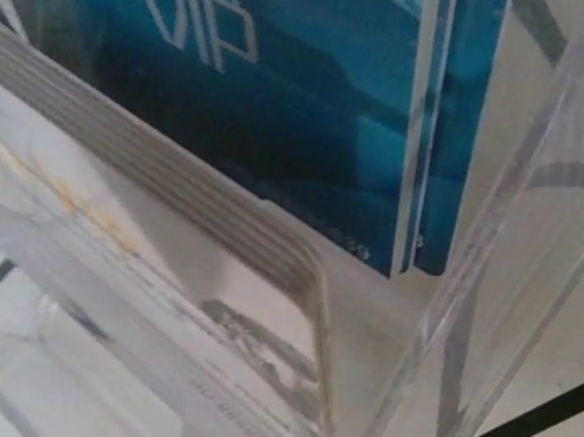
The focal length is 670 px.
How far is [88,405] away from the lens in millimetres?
167

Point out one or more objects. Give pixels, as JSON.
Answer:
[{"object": "clear plastic case", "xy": [487, 269]}]

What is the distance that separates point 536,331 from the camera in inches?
4.40

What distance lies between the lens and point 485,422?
0.115 meters

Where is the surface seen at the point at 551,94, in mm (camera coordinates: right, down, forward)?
(41, -19, 108)

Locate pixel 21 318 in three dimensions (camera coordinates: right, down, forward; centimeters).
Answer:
(-7.5, 2.8, 18.1)

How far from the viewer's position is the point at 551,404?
0.110m

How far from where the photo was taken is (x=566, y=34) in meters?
0.112

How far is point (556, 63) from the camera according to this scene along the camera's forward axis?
112 mm

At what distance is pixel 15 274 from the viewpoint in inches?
7.18

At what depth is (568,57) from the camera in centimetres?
11.0
